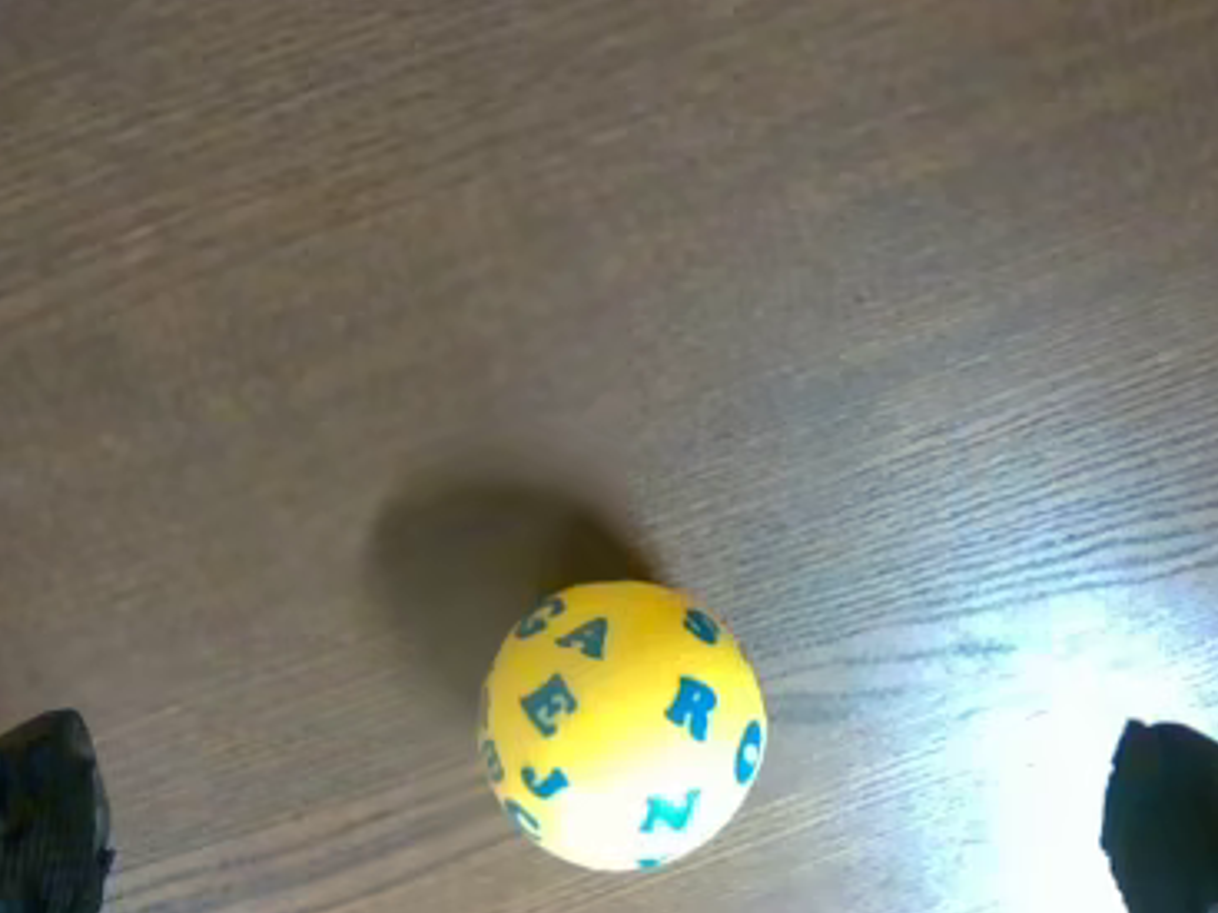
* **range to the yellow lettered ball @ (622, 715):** 227 millimeters.
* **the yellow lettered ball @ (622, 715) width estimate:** 63 millimeters.
